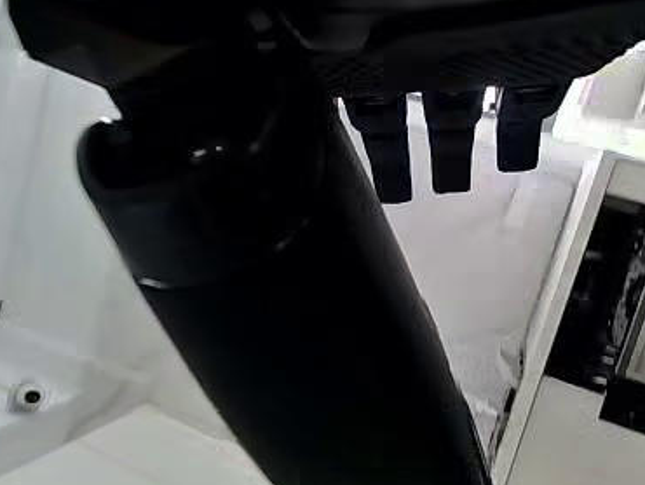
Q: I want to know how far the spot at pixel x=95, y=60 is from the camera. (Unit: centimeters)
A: 5.9 centimeters
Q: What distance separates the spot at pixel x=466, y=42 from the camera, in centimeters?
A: 5.9 centimeters
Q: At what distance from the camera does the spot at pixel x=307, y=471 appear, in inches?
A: 3.1 inches
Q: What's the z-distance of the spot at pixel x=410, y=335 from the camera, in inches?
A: 3.0 inches
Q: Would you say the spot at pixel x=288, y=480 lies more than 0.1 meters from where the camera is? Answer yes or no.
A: no
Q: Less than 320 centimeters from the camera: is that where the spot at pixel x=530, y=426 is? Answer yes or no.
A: yes
